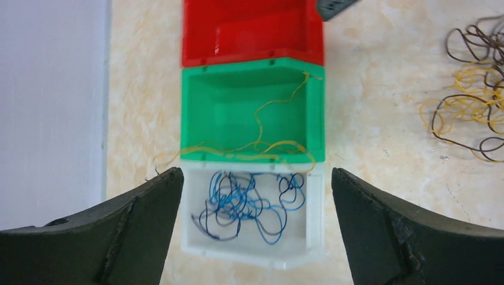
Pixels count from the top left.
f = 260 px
**Picture-wise, does getting the red plastic bin near (x=238, y=31) to the translucent teal plastic tub near (x=226, y=89) require moving it down or up?**
down

**Looking at the frame, which way is the shallow white plastic bin near (x=298, y=249) from the translucent teal plastic tub near (x=226, y=89), up or down?**
down

**If the gripper wants to steer clear of the translucent teal plastic tub near (x=226, y=89), which way should it move laterally?**
right

**How should the gripper move laterally to back off from the red plastic bin near (x=238, y=31): to the right or to the left?**
right

**In the frame, is the shallow white plastic bin near (x=298, y=249) left or right of the gripper jaws?**
right

